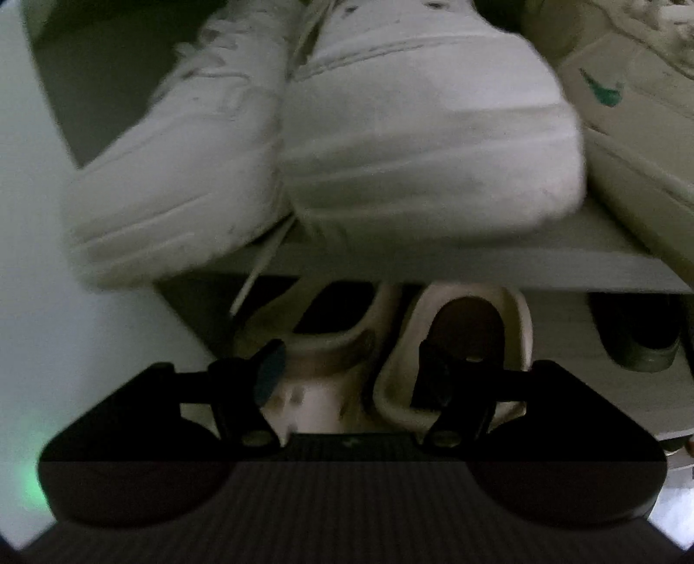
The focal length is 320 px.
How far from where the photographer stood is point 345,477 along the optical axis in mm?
48

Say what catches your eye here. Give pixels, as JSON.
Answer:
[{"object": "loose lace", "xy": [265, 265]}, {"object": "green logo", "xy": [607, 95]}]

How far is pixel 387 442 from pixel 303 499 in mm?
20

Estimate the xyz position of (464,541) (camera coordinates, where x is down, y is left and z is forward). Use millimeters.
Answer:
(39, -16, 34)

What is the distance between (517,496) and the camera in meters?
0.041

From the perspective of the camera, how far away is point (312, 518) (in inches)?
1.59

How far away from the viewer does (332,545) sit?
0.035 meters

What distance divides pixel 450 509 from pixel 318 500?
22 millimetres

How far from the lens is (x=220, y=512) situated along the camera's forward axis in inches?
1.54

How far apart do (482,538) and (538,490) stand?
0.60 inches

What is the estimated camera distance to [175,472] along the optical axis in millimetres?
46

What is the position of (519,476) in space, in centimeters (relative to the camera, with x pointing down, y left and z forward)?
(3.6, -3.0, 4.5)

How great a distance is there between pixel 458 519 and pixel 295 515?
0.026m

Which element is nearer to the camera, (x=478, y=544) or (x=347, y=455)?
(x=478, y=544)

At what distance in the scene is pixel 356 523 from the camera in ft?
0.129

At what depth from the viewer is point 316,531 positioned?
0.124 ft
